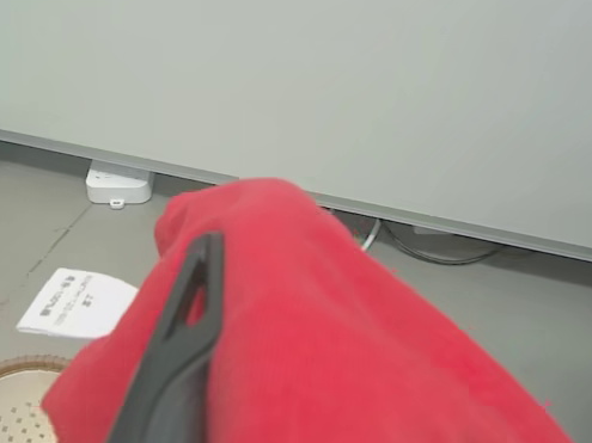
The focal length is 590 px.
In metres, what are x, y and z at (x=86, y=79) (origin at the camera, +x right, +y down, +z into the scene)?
(-0.262, -0.178, 0.709)

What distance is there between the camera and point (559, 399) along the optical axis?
637 millimetres

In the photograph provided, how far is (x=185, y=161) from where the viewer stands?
75.7 centimetres

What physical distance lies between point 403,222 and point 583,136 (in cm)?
21.7

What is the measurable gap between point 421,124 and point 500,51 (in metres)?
0.108

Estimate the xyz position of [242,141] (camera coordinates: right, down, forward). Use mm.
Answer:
(-67, -98, 712)

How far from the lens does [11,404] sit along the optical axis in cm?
46.4

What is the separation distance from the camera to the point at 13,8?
66.6cm

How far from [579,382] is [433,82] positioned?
357mm

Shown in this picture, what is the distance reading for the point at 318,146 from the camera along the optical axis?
0.688m

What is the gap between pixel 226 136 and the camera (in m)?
0.713

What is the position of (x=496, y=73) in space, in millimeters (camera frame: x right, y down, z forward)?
(190, -142, 578)

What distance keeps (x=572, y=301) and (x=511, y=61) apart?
32.7 centimetres

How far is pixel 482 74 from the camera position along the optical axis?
1.909 ft

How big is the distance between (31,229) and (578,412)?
0.694 metres

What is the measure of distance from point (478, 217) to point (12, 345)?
55.3 centimetres

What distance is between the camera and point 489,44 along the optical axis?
56.1 cm

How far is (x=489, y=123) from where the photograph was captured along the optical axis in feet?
2.016
